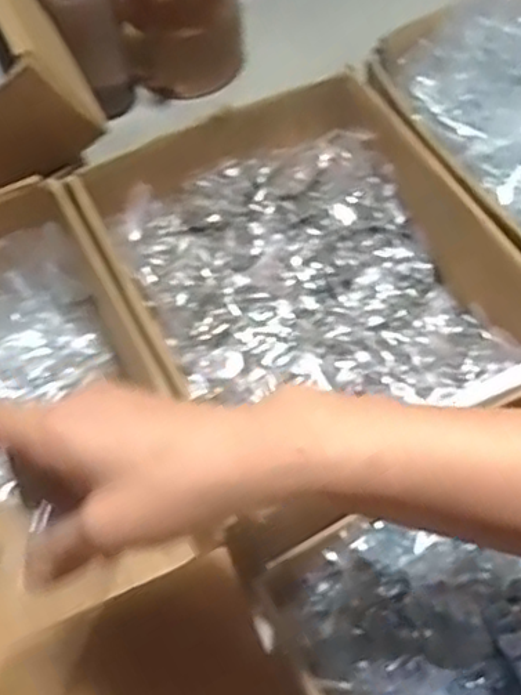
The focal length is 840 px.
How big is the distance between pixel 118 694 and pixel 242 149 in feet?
1.38

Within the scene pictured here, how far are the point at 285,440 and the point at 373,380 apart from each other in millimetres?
325

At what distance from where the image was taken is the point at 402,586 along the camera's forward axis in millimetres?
440

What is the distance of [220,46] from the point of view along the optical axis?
84.0 centimetres

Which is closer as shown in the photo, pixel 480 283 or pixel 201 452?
pixel 201 452

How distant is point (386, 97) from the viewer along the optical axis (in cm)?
66.2

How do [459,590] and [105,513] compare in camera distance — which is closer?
[105,513]

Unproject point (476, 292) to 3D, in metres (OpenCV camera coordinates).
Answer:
(0.160, -0.040, 0.627)

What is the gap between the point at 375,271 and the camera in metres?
0.68

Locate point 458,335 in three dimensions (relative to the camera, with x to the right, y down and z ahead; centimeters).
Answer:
(14.9, -0.9, 63.7)

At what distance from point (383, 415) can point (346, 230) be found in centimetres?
37.0

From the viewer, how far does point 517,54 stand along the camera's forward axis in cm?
67.6

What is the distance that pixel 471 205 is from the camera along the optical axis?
1.932ft

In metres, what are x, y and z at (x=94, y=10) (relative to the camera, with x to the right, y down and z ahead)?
(-0.146, -0.296, 0.760)

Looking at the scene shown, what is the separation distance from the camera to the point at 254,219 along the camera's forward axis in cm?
68.5

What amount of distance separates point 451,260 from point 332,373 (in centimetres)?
12.3

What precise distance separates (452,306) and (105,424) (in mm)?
397

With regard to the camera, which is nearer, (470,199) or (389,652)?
(389,652)

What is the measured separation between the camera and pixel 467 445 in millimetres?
326

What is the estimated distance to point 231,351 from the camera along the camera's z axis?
2.138 feet

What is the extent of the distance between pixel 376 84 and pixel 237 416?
422mm

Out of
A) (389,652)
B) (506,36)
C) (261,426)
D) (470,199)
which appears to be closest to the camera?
(261,426)

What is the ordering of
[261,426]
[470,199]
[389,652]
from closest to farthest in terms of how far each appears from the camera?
[261,426]
[389,652]
[470,199]
